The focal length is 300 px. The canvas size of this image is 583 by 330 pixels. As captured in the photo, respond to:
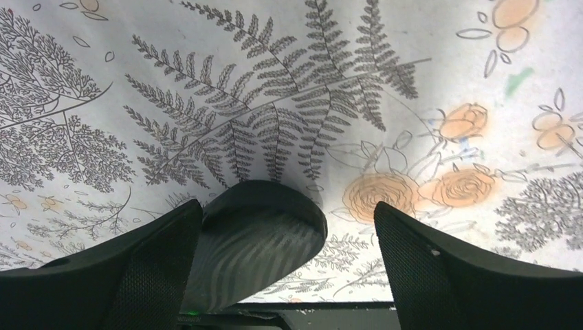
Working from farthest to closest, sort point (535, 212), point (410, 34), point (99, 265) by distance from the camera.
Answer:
point (535, 212) → point (410, 34) → point (99, 265)

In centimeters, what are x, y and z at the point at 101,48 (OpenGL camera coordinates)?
(-8.3, 5.2, -12.7)

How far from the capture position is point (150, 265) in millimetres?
94

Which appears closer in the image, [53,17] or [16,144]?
[53,17]

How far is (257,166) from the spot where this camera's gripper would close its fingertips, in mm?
27

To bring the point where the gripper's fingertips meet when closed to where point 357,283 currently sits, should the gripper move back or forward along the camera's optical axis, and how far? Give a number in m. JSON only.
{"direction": "forward", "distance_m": 0.070}

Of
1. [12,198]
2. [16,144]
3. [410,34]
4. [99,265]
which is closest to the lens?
[99,265]

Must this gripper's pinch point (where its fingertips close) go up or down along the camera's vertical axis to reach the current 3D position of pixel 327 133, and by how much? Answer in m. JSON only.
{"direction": "up", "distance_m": 0.035}

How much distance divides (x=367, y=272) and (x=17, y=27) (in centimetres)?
23.3

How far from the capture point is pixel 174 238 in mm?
113

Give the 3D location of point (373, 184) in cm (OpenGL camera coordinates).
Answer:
(4.2, -0.9, -15.5)

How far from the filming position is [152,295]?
3.75 inches

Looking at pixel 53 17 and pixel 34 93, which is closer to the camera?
pixel 53 17

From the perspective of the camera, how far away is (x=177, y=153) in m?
0.161

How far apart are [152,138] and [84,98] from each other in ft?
0.120

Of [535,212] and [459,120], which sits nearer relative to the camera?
[459,120]

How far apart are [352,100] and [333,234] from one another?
0.304ft

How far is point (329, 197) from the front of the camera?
0.166m

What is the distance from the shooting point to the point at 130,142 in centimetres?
16.0

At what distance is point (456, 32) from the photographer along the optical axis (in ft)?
0.342

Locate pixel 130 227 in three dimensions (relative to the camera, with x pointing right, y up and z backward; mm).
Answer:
(-120, -44, -216)

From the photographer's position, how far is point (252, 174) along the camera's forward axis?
16.3 cm

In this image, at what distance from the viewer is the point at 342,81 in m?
0.122

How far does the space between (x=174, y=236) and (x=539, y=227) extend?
0.606 feet

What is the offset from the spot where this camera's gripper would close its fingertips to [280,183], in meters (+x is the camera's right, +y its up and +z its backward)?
(-0.005, 0.010, -0.015)

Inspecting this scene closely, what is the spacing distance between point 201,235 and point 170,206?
48 mm

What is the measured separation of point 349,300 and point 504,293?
0.646 ft
